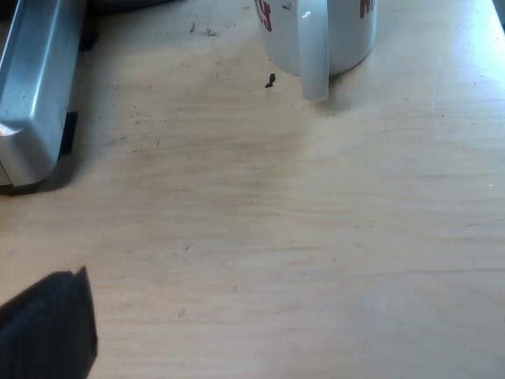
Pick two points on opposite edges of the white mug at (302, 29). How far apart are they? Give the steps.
True size ≈ 7.7 cm
Endpoints: (261, 29), (374, 29)
Apparent size = 374 − 261 = 113 px
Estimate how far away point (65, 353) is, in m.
0.090
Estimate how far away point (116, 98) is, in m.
0.384
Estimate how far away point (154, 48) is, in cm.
40.8
